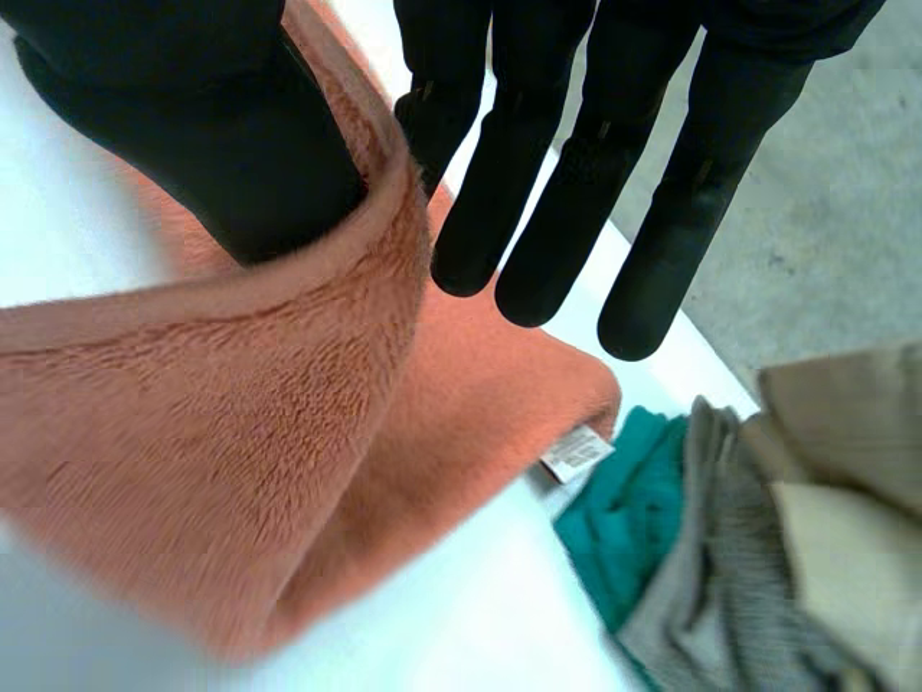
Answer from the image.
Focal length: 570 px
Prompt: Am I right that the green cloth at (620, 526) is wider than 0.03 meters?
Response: yep

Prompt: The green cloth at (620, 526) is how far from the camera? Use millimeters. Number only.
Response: 286

